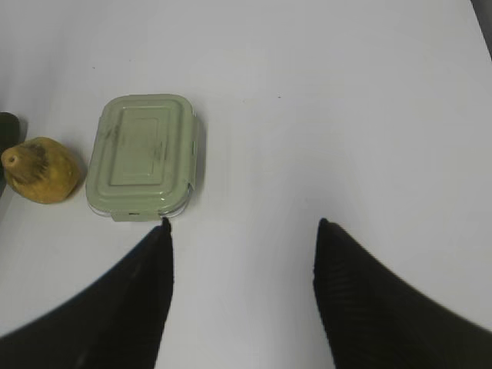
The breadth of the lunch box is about 11 cm.
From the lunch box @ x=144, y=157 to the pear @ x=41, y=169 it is 10 cm.
